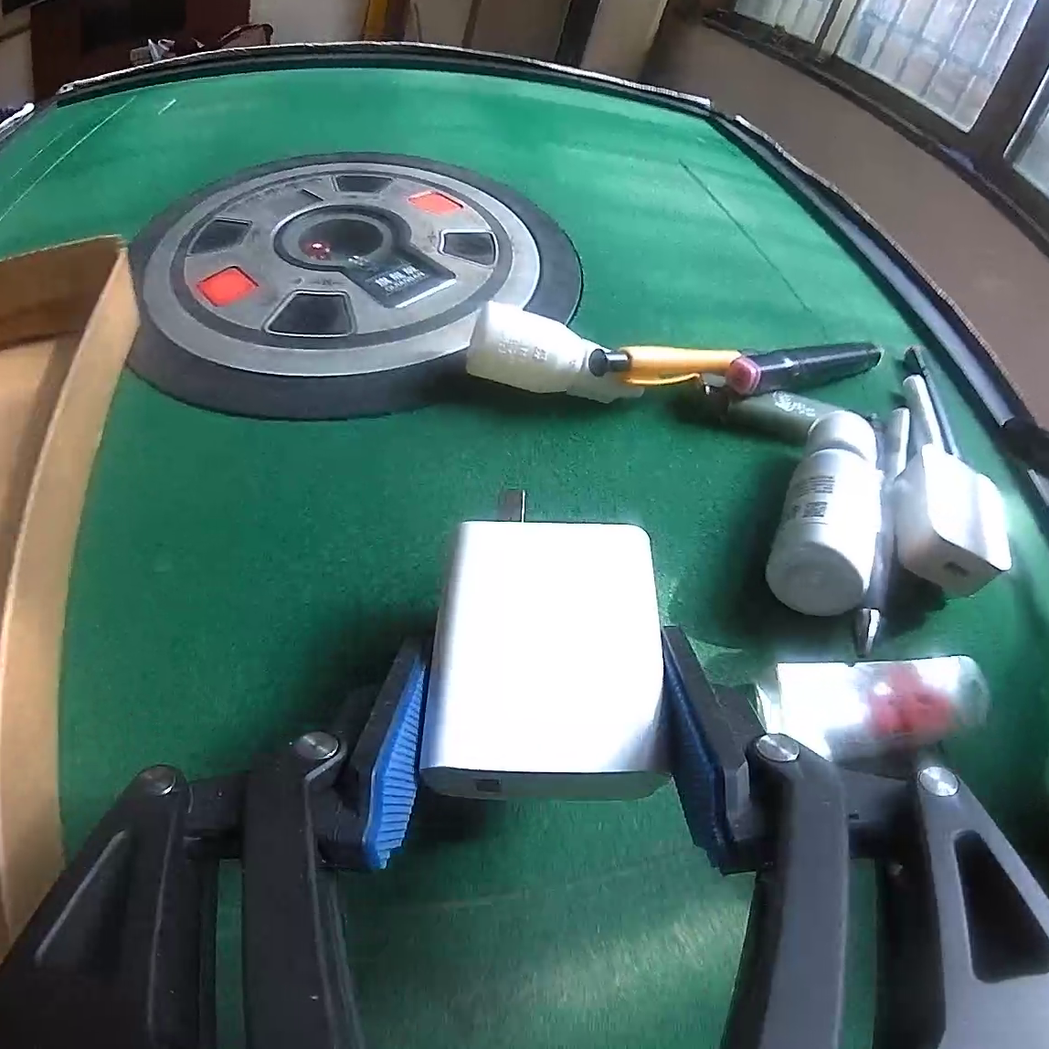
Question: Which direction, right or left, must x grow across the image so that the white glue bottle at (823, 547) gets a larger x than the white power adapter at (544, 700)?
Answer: right

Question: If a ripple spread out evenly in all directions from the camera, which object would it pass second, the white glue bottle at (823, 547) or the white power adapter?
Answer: the white glue bottle

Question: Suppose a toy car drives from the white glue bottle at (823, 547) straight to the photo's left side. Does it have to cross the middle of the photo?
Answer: yes

